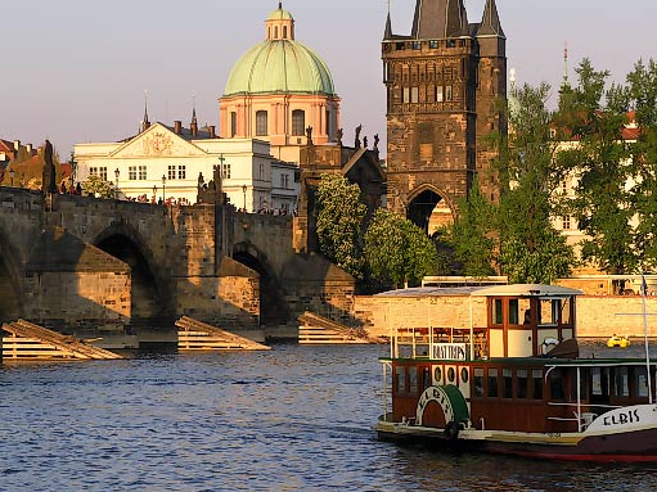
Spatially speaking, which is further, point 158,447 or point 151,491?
point 158,447

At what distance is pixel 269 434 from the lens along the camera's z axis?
59.8m

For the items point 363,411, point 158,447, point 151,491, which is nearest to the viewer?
point 151,491

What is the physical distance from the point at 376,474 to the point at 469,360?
5.76 meters

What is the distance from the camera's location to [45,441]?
5729 cm

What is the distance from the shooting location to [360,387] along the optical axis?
259ft

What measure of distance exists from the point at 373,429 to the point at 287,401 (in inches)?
441

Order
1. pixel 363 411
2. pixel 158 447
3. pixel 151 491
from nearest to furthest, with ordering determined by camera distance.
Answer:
pixel 151 491
pixel 158 447
pixel 363 411

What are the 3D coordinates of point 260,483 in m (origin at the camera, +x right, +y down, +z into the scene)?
(-1.90, 6.63, 47.54)

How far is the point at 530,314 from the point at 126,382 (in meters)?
30.0

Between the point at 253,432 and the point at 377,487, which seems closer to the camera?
the point at 377,487

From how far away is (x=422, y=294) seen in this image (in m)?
57.7

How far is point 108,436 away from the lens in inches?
2320

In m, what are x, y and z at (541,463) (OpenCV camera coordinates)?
(6.26, 6.38, 50.23)

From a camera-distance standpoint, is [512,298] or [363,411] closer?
[512,298]

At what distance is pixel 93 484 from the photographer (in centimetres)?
4742

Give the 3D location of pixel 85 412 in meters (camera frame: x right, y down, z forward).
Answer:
(-9.39, 6.46, 65.73)

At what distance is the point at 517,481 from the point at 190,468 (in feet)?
33.1

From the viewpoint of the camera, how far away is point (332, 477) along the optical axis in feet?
160

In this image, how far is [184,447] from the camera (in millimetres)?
56000

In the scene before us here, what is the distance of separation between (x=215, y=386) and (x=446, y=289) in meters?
27.5

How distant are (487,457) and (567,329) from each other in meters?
5.44

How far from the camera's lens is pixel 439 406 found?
2123 inches
